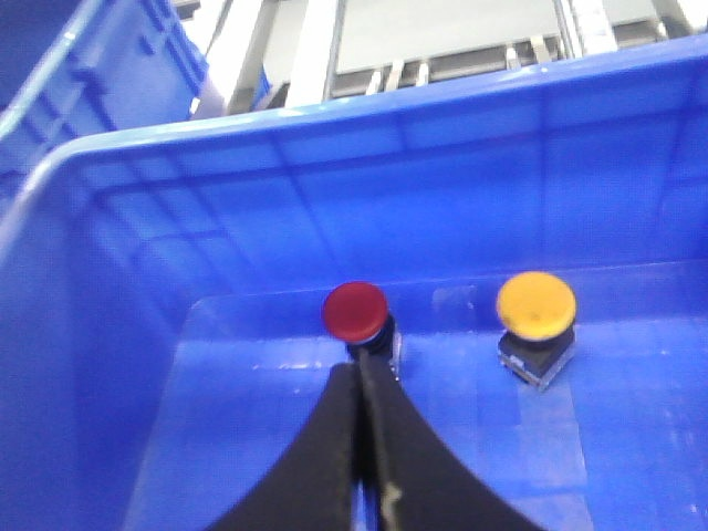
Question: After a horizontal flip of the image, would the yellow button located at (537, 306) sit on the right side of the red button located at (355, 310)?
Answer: no

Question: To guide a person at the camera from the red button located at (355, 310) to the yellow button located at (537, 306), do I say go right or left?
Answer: right

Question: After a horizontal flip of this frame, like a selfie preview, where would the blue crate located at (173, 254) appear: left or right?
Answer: right

